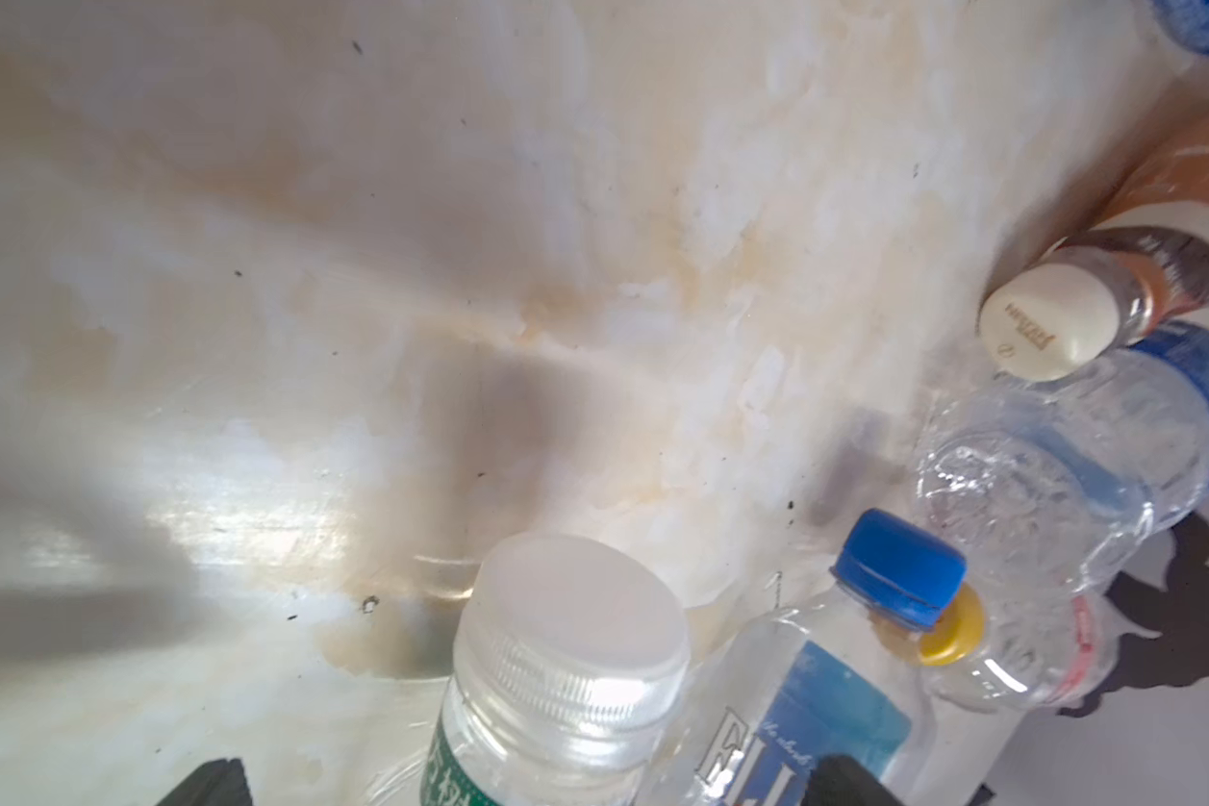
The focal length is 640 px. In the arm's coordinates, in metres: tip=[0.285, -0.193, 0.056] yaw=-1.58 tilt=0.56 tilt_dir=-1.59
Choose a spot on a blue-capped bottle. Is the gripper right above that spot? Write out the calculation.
Blue-capped bottle: pixel (811, 690)
Spot straight below the gripper: (468, 726)
Gap right in the picture ≈ 0.126 m
Gap up in the picture ≈ -0.074 m, after correcting for the viewing angle (in raw pixels, the point is above the landing spot)
Picture right, in the arm's axes = (cos(yaw), sin(yaw)) = (cos(-1.58), sin(-1.58)) = (-0.009, -1.000)
Picture up, in the arm's axes = (-sin(yaw), cos(yaw)) = (1.000, -0.009)
Move = gap right × picture right + gap up × picture up = 0.126 × (-0.009, -1.000) + (-0.074) × (1.000, -0.009) = (-0.075, -0.125) m
New position = tip + move = (0.285, -0.193) + (-0.075, -0.125) = (0.210, -0.318) m
Length of the move = √((-0.075)² + (-0.125)²) = 0.146 m
Lined up (within 0.02 m)? 0.146 ≥ 0.02, so no
